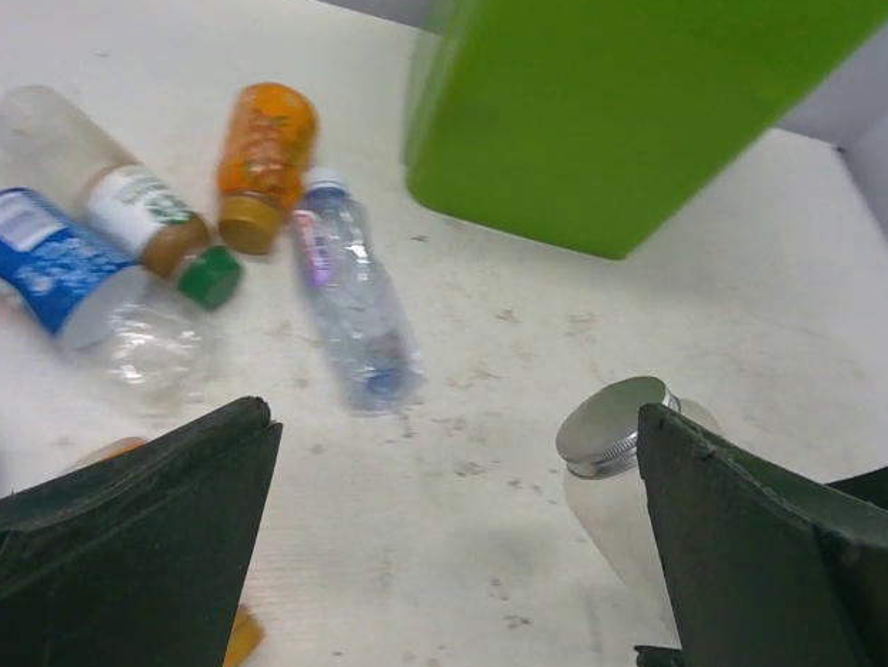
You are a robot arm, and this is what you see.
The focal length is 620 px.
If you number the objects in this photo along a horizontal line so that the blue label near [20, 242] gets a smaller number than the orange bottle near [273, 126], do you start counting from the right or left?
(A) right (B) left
B
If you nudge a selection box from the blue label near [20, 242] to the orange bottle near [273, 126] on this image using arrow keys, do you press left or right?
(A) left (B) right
B
